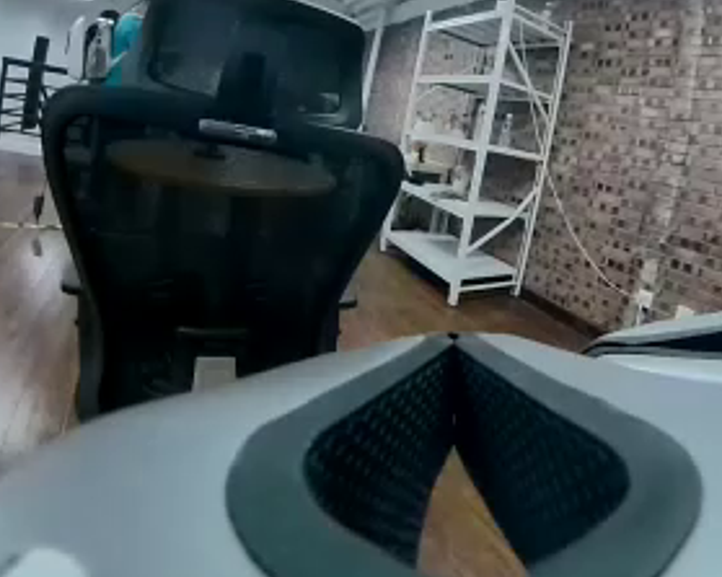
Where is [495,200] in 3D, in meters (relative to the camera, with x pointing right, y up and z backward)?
(1.057, 0.664, -2.929)

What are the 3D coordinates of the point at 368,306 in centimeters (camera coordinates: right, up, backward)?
(4.5, -11.2, -249.4)

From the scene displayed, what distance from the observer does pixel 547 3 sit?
7.121 ft

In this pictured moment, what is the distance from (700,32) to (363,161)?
7.296 ft

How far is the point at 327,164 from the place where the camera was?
57.4 cm

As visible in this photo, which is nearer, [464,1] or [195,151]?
[195,151]

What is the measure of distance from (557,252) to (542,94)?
113.7cm

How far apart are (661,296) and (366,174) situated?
6.832ft

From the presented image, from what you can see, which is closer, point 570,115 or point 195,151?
point 195,151

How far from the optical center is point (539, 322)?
247.4 centimetres

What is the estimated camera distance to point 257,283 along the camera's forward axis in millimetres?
685

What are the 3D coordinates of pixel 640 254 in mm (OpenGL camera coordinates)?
(1585, 95, -1920)

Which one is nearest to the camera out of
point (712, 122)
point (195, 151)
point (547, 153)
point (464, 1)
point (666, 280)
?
point (195, 151)

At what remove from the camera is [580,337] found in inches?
90.18

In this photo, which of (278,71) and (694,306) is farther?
(694,306)

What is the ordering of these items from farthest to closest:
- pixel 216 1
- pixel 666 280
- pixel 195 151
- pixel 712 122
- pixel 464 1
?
pixel 464 1 → pixel 666 280 → pixel 712 122 → pixel 195 151 → pixel 216 1

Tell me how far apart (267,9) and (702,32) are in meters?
2.34

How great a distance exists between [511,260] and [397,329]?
1.16m

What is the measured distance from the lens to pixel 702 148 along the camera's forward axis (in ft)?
4.79

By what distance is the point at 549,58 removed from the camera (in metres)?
2.21

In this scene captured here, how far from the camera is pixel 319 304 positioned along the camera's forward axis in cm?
73.5

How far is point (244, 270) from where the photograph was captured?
0.66 m

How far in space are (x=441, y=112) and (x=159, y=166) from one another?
342.7 centimetres
